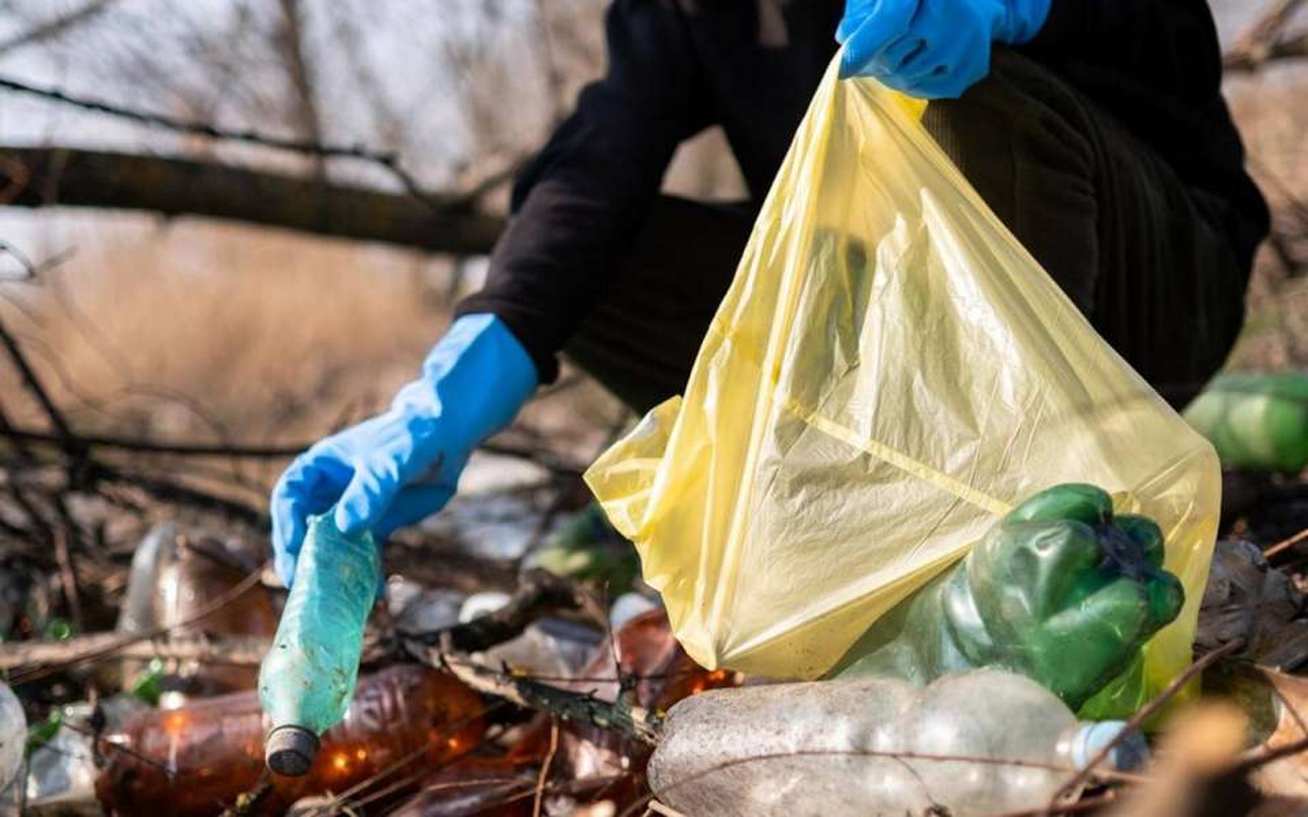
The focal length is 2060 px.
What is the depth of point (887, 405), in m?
1.402
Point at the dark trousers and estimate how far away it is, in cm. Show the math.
Pixel: (1029, 191)
Edges: (582, 327), (1203, 218)
Span in pixels = sqrt((1203 - 582)^2 + (327 - 218)^2) = 630 px
Physical span ≈ 54.8 cm
Distance from the camera = focal length * physical span / span in pixels = 2060 * 54.8 / 630 = 179.2 cm
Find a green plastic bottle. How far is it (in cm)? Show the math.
Pixel: (1036, 601)
Edges: (834, 669), (1161, 560)
Span in pixels = sqrt((1161 - 834)^2 + (669 - 560)^2) = 345 px
Physical span ≈ 20.8 cm
Distance from the camera = focal length * physical span / span in pixels = 2060 * 20.8 / 345 = 124.2 cm
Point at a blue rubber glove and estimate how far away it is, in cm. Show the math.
Pixel: (406, 443)
Edges: (273, 554), (521, 347)
Span in pixels = sqrt((521 - 273)^2 + (554 - 347)^2) = 323 px
Physical span ≈ 26.1 cm
Distance from the camera = focal length * physical span / span in pixels = 2060 * 26.1 / 323 = 166.5 cm
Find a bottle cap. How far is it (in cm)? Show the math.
Pixel: (1105, 737)
Edges: (1072, 741), (1147, 750)
Span in pixels = sqrt((1147 - 1072)^2 + (750 - 741)^2) = 76 px
Physical span ≈ 4.2 cm
Distance from the camera = focal length * physical span / span in pixels = 2060 * 4.2 / 76 = 113.8 cm
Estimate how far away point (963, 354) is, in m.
1.400
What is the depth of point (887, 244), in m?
1.458
